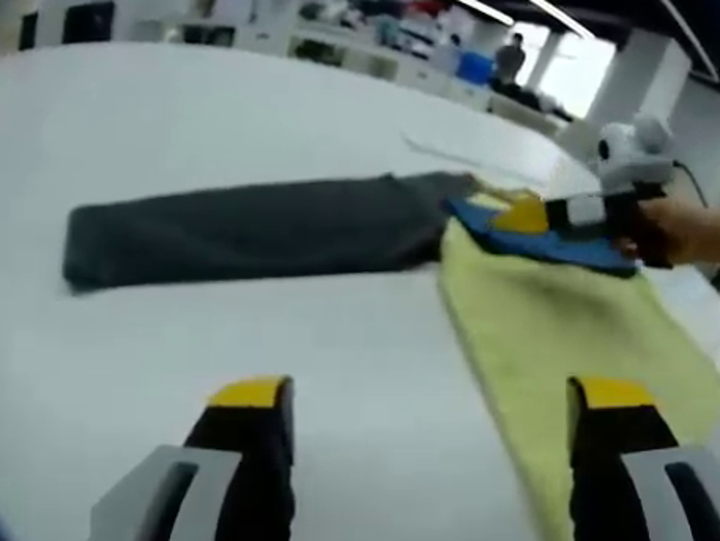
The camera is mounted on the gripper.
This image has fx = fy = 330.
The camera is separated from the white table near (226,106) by 42.8cm.
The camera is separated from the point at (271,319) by 19.1cm.
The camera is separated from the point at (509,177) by 51.7cm.
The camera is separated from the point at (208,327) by 17.3cm.
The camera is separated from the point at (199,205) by 24.6cm.
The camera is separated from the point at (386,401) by 16.7cm.
